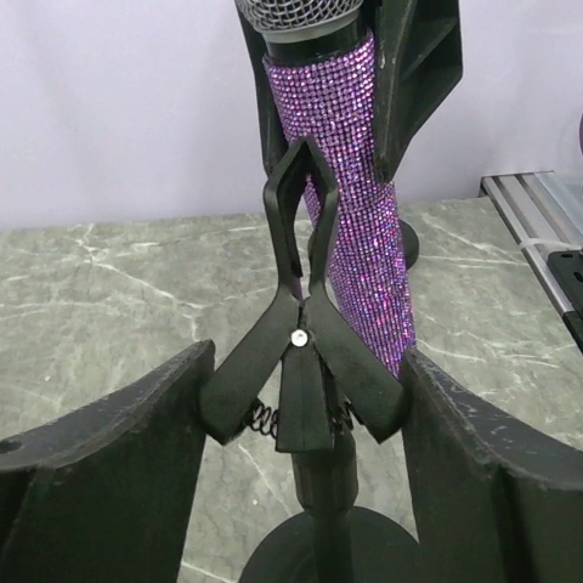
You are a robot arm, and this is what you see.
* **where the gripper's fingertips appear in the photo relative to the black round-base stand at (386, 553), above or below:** above
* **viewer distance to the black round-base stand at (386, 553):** 11.3 inches
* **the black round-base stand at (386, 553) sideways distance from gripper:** 1.5 inches right
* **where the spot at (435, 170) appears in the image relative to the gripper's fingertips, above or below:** above
